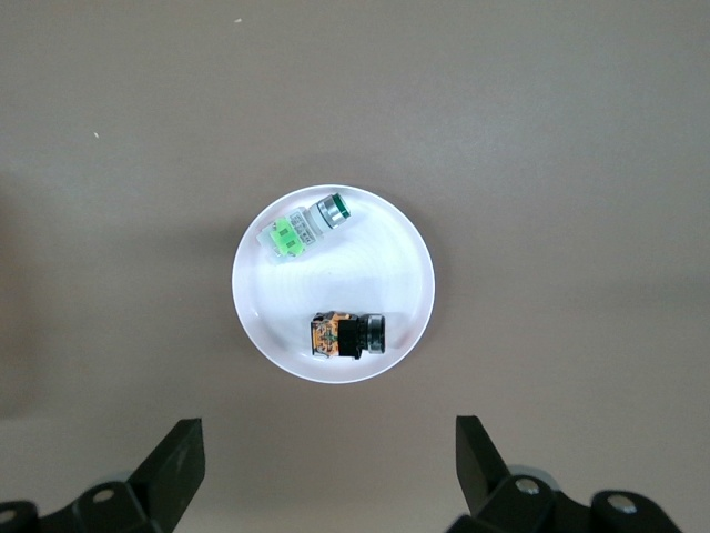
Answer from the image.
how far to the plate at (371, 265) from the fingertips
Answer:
Approximately 9.7 inches.
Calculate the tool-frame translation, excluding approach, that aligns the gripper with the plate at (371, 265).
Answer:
Right 1.0 inches, up 1.3 inches.
